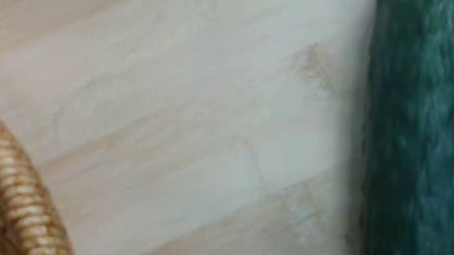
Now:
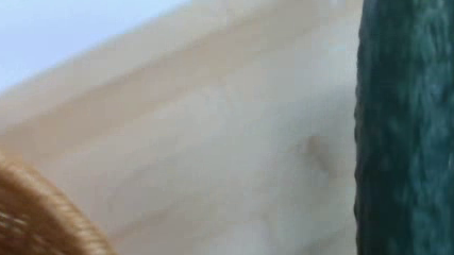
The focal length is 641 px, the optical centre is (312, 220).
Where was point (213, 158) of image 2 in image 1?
[185, 68]
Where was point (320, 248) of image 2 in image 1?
[317, 185]
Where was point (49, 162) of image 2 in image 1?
out of view
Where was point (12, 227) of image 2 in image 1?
out of view
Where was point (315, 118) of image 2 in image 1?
[316, 22]
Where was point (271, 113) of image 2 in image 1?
[261, 13]
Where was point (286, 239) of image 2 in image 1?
[274, 173]
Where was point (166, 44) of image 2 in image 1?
out of view
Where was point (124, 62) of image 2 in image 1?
out of view
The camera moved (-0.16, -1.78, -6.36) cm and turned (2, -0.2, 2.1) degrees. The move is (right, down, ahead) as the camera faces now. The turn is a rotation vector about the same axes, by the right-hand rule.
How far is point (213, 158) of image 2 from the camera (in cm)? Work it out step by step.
Same point in image 1: (185, 68)
Lens distortion: small
Without the rotation = (185, 68) rotated by (-2, 0.2, -2.1) degrees = (183, 96)
Disparity in y = 96 - 158 = -62 px
Pixels from centre = 96 - 220 = -124 px
Depth = (focal length · move down - pixels from centre · move ahead) / disparity = (641 · (-1.78) - (-124) · (-6.36)) / (-62) = (-1140.98 - 788.64) / (-62) = -1929.62 / (-62) = 31.1 cm
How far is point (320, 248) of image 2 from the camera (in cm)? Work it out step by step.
Same point in image 1: (317, 185)
Lens distortion: small
Without the rotation = (317, 185) rotated by (-2, 0.2, -2.1) degrees = (318, 207)
Disparity in y = 207 - 248 = -41 px
Pixels from centre = 207 - 220 = -13 px
Depth = (focal length · move down - pixels from centre · move ahead) / disparity = (641 · (-1.78) - (-13) · (-6.36)) / (-41) = (-1140.98 - 82.68) / (-41) = -1223.66 / (-41) = 29.8 cm
